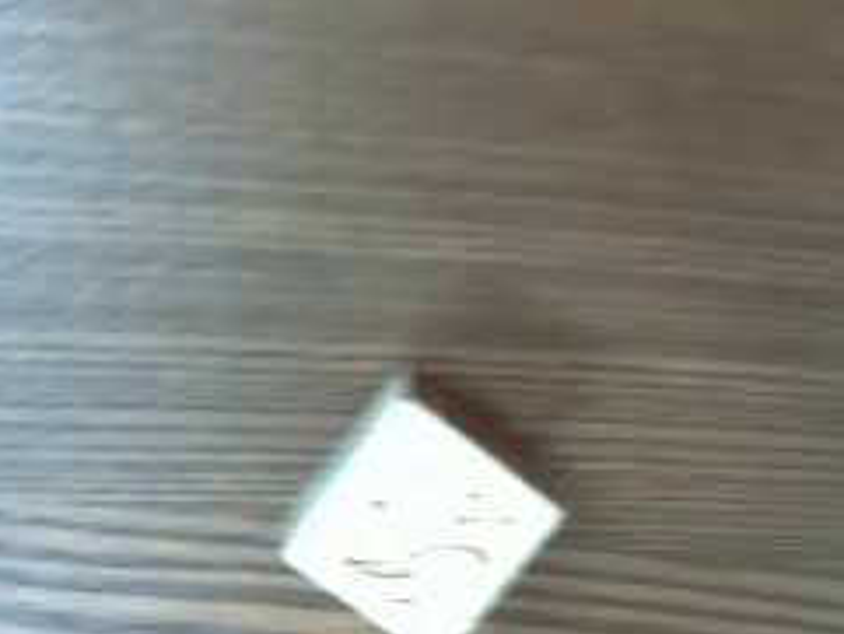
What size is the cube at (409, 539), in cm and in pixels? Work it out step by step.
Physical size ≈ 3.3 cm
Edges: (357, 611), (488, 433)
Size in pixels = sqrt((488 - 357)^2 + (611 - 433)^2) = 221 px
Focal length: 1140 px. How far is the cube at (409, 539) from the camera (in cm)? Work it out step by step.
Distance = focal length * physical size / size in pixels = 1140 * 3.3 / 221 = 17.0 cm
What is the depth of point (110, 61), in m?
0.180
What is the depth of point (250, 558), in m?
0.197
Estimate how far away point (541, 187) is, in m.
0.193
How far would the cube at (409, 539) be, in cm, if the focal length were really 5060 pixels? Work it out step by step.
Distance = focal length * physical size / size in pixels = 5060 * 3.3 / 221 = 75.6 cm
